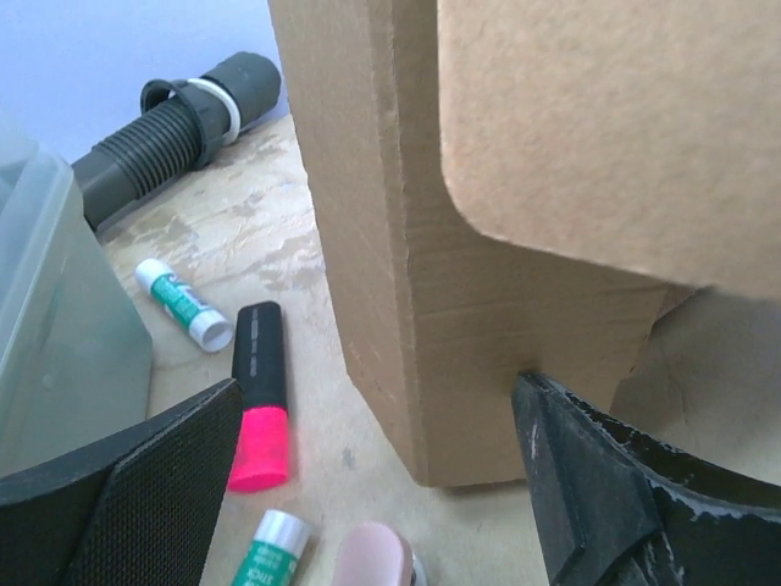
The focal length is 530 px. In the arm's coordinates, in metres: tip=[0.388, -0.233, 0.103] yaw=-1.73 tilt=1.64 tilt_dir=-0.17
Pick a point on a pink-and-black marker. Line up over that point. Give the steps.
Pink-and-black marker: at (259, 473)
Going straight down, the gripper lands at: (399, 424)
Error right in the picture ≈ -0.067 m
Error up in the picture ≈ 0.016 m (measured in the arm's xy plane; from this camera angle, the point appears below the landing spot)
Picture right, in the arm's axes = (cos(yaw), sin(yaw)) = (cos(-1.73), sin(-1.73)) = (-0.159, -0.987)
Picture up, in the arm's axes = (-sin(yaw), cos(yaw)) = (0.987, -0.159)
Move = error right * picture right + error up * picture up = -0.067 * (-0.159, -0.987) + 0.016 * (0.987, -0.159) = (0.026, 0.064) m
Goal = tip + move = (0.388, -0.233) + (0.026, 0.064) = (0.414, -0.169) m
Distance to move = sqrt(0.026^2 + 0.064^2) = 0.069 m
Lined up already (within 0.02 m)? 0.069 >= 0.02, so no
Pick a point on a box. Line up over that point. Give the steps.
Box: at (464, 310)
Going straight down, the gripper lands at: (399, 424)
Error right in the picture ≈ 0.024 m
Error up in the picture ≈ -0.001 m
Picture right, in the arm's axes = (cos(yaw), sin(yaw)) = (cos(-1.73), sin(-1.73)) = (-0.159, -0.987)
Picture up, in the arm's axes = (-sin(yaw), cos(yaw)) = (0.987, -0.159)
Move = error right * picture right + error up * picture up = 0.024 * (-0.159, -0.987) + (-0.001) * (0.987, -0.159) = (-0.005, -0.024) m
Goal = tip + move = (0.388, -0.233) + (-0.005, -0.024) = (0.383, -0.257) m
Distance to move = sqrt((-0.005)^2 + (-0.024)^2) = 0.025 m
Lined up already (within 0.02 m)? 0.025 >= 0.02, so no
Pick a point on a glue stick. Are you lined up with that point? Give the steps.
Glue stick: at (205, 324)
Going straight down, the gripper lands at: (399, 424)
Error right in the picture ≈ -0.113 m
Error up in the picture ≈ 0.099 m
Picture right, in the arm's axes = (cos(yaw), sin(yaw)) = (cos(-1.73), sin(-1.73)) = (-0.159, -0.987)
Picture up, in the arm's axes = (-sin(yaw), cos(yaw)) = (0.987, -0.159)
Move = error right * picture right + error up * picture up = -0.113 * (-0.159, -0.987) + 0.099 * (0.987, -0.159) = (0.116, 0.096) m
Goal = tip + move = (0.388, -0.233) + (0.116, 0.096) = (0.504, -0.137) m
Distance to move = sqrt(0.116^2 + 0.096^2) = 0.151 m
Lined up (within 0.02 m)? 0.151 >= 0.02, so no
